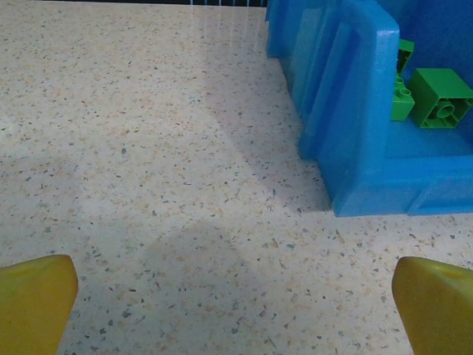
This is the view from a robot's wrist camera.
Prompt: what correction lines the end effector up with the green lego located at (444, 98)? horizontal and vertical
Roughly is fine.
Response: right: 16 cm, up: 0 cm

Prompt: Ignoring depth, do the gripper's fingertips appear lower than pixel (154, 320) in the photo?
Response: no

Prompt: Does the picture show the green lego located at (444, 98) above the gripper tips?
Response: yes

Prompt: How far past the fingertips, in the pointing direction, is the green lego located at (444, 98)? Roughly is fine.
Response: 17 cm

